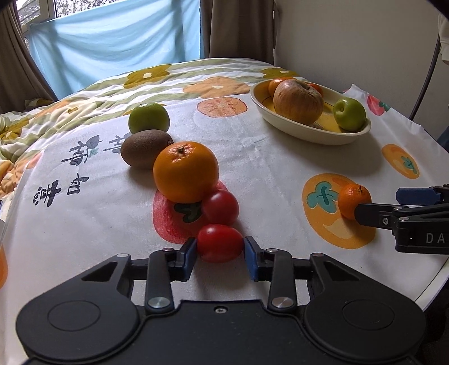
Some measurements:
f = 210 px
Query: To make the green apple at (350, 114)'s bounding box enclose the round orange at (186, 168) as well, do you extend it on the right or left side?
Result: left
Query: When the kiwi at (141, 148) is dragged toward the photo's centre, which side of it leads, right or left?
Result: right
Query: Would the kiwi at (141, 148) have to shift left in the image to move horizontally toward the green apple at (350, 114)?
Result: no
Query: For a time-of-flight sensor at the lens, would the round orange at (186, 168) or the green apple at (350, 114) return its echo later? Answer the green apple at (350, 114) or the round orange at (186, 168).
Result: the green apple
